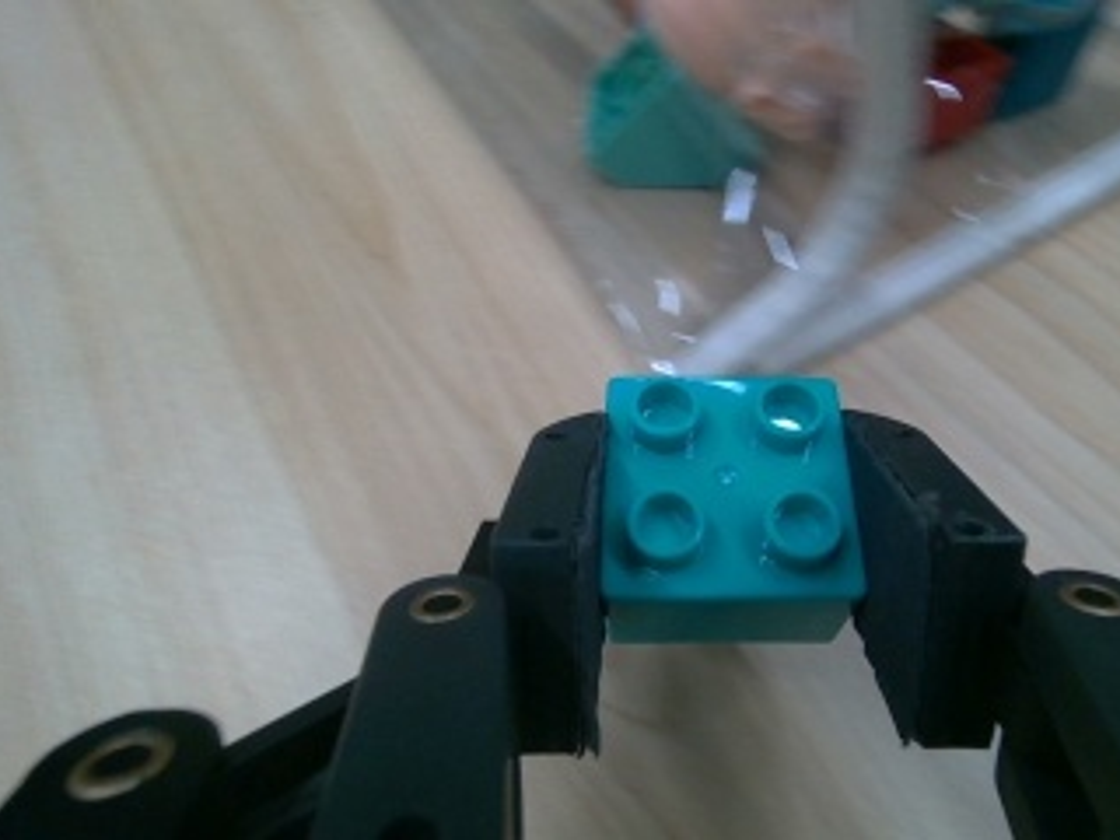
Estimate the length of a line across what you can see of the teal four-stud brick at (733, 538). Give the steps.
Actual size ≈ 3.3 cm
Edge pixels: (733, 379), (733, 638)
Size in the image = 638 - 379 = 259 px
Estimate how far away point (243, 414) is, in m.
0.152
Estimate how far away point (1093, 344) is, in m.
0.166
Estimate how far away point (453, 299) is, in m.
0.170
